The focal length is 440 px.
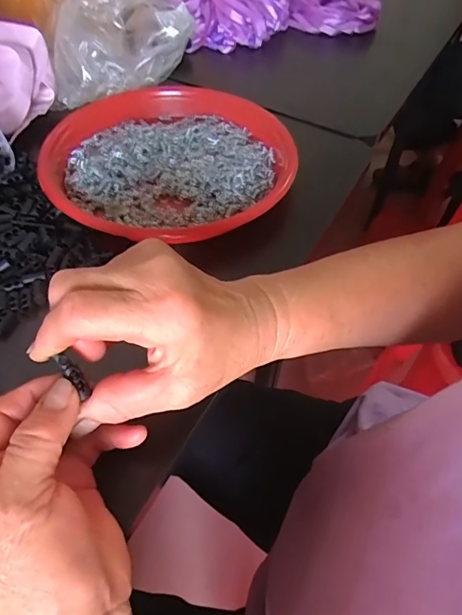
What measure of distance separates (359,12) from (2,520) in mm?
764

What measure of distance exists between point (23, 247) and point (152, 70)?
0.28 m

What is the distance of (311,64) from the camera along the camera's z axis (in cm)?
71.8

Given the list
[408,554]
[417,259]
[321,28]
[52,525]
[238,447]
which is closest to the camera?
[52,525]

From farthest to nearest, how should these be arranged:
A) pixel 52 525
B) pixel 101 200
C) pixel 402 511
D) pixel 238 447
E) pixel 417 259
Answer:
1. pixel 238 447
2. pixel 101 200
3. pixel 417 259
4. pixel 402 511
5. pixel 52 525

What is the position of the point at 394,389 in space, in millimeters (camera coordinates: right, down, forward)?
(183, 92, 494)

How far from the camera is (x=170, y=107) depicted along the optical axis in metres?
0.50

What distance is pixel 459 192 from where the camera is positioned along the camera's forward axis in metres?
1.04

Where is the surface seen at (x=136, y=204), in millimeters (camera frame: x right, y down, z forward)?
(-87, -95, 404)

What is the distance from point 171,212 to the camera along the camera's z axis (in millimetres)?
400

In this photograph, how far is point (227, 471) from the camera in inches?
20.91

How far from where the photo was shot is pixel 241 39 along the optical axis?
612mm

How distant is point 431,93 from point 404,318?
103.7 centimetres

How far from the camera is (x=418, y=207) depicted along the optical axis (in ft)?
5.49

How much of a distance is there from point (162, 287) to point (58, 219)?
9.00 inches

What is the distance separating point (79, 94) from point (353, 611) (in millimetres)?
500

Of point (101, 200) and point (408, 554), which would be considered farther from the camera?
point (101, 200)

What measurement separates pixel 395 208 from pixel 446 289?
5.208 ft

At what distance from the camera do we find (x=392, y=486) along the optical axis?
0.26 metres

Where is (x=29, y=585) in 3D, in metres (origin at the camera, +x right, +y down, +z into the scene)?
(-0.079, 0.110, 0.174)

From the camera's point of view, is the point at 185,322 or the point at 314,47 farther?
the point at 314,47

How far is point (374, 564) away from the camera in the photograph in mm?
242

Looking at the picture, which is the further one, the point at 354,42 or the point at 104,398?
the point at 354,42
